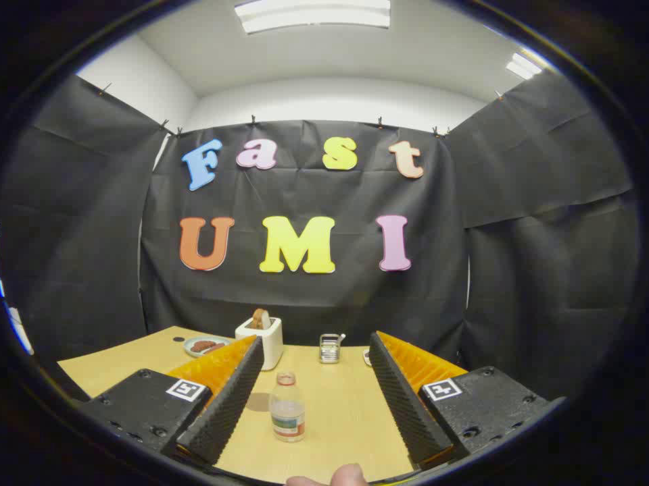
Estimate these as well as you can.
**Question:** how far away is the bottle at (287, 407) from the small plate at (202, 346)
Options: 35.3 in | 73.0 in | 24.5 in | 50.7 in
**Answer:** 24.5 in

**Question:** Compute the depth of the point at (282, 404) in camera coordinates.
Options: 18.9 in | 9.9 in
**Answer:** 9.9 in

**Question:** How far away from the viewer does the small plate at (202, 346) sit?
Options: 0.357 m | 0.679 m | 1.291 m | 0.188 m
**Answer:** 0.679 m

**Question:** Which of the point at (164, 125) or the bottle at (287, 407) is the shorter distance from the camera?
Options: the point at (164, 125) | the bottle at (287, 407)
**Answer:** the bottle at (287, 407)

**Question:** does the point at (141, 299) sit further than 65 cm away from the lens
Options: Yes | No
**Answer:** Yes

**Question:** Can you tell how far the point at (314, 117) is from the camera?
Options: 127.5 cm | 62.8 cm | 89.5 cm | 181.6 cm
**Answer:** 127.5 cm

